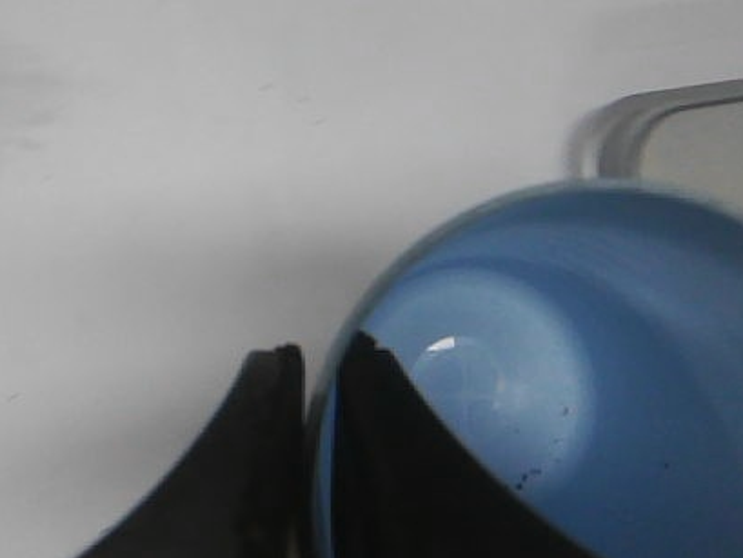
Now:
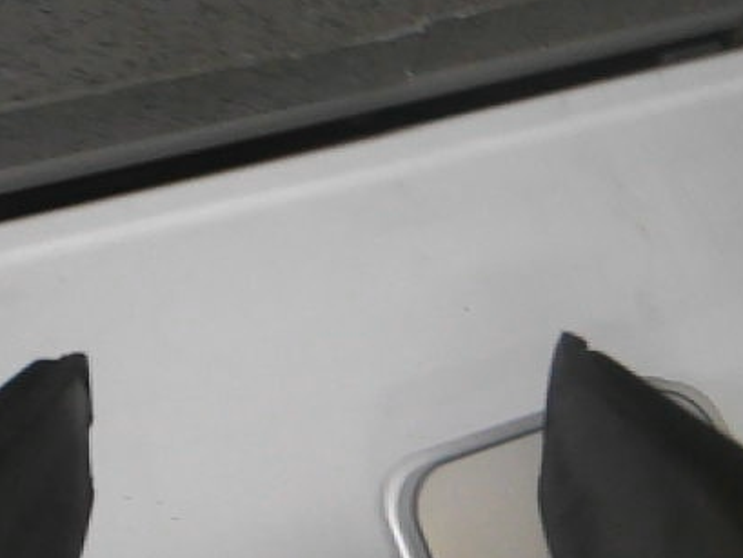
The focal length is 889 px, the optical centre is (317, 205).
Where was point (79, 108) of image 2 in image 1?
out of view
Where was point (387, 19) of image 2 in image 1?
out of view
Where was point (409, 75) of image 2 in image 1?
out of view
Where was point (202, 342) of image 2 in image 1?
out of view
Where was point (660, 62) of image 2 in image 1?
out of view
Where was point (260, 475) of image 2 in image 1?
[433, 92]
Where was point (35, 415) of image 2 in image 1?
on the gripper
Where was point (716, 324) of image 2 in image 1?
out of view
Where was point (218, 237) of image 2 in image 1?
out of view
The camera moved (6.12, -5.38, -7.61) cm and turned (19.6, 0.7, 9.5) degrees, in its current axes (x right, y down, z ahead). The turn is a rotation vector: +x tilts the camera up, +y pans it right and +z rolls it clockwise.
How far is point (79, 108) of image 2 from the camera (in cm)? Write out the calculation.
In image 1: out of view, so can't triangulate
Depth ≈ 34.6 cm
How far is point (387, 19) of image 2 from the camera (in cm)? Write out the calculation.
In image 1: out of view, so can't triangulate
Depth ≈ 37.3 cm
